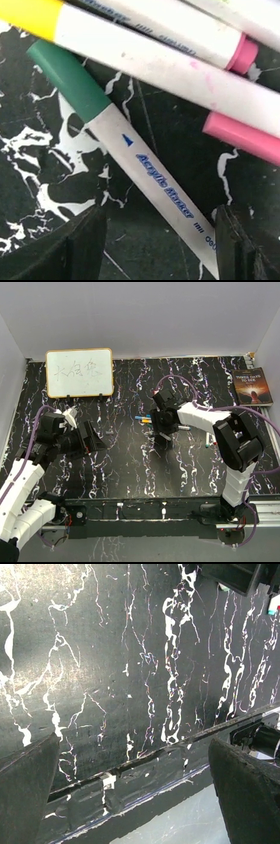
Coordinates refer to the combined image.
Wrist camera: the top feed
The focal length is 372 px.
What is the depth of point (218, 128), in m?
0.124
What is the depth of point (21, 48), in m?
0.129
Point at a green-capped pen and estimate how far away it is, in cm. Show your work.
Position in the image: (154, 184)
Edges: (119, 166), (146, 144)
Apparent size = sqrt((146 - 119)^2 + (166 - 144)^2) = 35 px
Physical size: about 1.3 cm
Depth = focal length * physical size / apparent size = 372 * 1.3 / 35 = 13.8 cm
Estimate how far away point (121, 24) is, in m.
0.118
